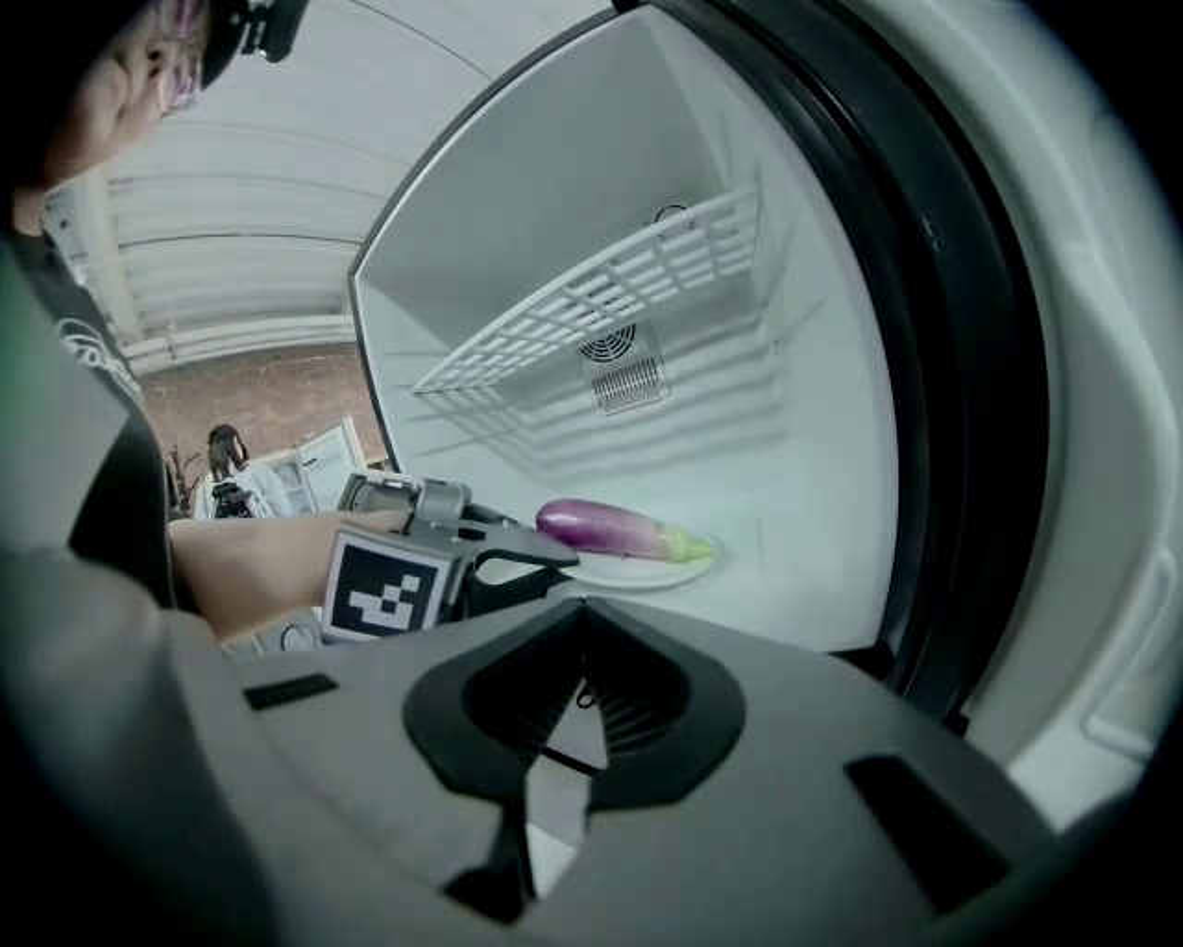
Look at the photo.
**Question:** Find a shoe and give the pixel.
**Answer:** Can't see any shoe

